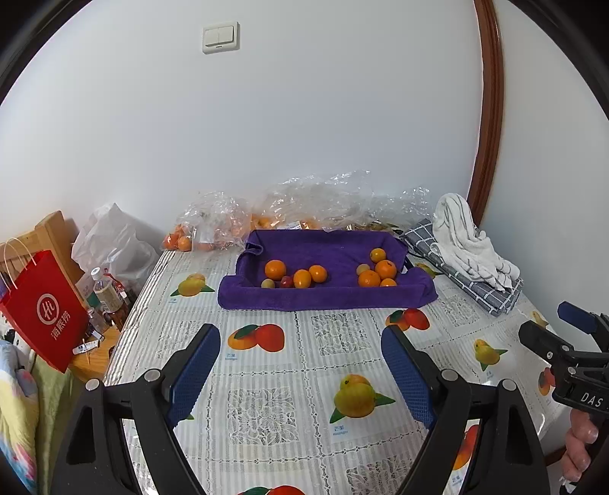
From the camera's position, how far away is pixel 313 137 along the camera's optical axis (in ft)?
1.72

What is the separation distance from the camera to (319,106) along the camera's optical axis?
1.572 feet

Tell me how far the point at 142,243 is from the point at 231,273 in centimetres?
33.1

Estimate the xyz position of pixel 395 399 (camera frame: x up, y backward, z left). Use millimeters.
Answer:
(-171, -246, -118)

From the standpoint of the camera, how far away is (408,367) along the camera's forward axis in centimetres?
8.1

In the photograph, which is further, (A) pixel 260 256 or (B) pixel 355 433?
(A) pixel 260 256

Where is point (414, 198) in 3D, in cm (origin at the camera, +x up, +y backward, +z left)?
(17.0, -54.6, -29.1)

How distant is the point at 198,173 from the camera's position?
541 millimetres

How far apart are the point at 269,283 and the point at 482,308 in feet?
1.40

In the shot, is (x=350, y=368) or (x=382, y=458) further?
(x=350, y=368)

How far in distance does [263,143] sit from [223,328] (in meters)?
0.43

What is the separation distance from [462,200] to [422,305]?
29.6 centimetres

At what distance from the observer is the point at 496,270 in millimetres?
405

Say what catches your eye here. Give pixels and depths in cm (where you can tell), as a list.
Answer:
- purple towel tray (327, 297): 37.0 cm
- grey checked cloth (491, 293): 37.0 cm
- red paper bag (42, 308)
- pale yellowish fruit (267, 283): 39.5 cm
- white striped towel (468, 240): 42.6 cm
- small red fruit (286, 281): 40.7 cm

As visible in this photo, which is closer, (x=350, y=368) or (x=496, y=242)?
(x=350, y=368)

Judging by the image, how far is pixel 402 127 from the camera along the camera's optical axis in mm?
519

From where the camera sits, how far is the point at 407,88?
452mm

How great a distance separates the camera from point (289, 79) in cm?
43.2
